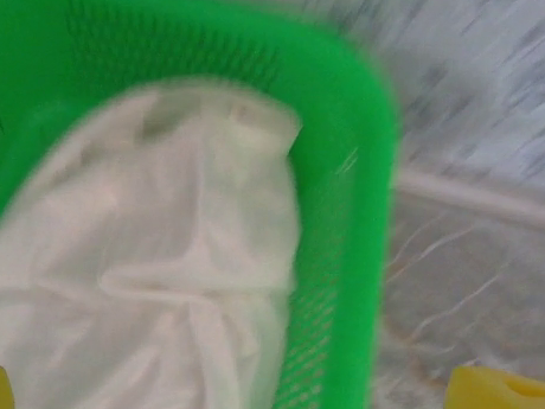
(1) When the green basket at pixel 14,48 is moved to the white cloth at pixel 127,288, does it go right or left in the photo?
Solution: Right
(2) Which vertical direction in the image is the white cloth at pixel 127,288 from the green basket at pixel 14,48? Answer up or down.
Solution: Down
